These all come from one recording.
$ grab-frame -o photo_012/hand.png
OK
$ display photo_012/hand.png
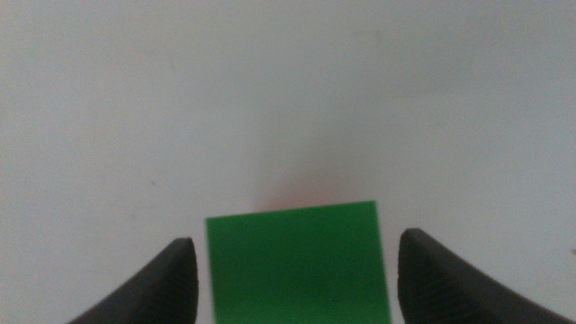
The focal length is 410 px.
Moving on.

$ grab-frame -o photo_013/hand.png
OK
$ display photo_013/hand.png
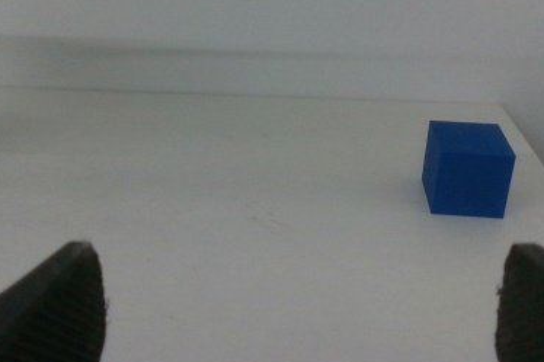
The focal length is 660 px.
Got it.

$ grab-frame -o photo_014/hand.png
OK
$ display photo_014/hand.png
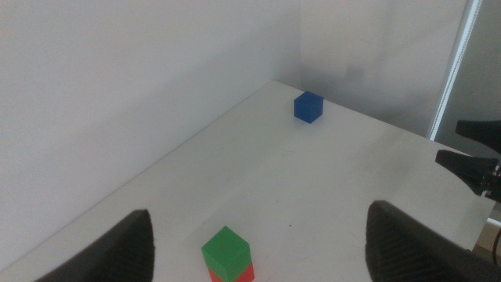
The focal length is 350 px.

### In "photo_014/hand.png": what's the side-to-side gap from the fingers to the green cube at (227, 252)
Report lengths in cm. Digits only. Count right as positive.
-3.7

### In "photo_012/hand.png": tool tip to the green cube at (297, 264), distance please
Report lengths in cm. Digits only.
0.6

